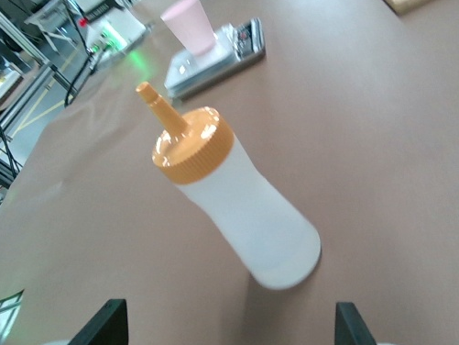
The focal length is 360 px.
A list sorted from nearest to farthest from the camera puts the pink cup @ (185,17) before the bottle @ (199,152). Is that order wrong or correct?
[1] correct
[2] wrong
[2] wrong
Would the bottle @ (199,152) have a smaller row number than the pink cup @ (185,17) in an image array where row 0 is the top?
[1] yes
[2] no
[2] no
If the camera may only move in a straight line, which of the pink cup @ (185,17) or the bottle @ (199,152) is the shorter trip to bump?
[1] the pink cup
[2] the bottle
[2] the bottle
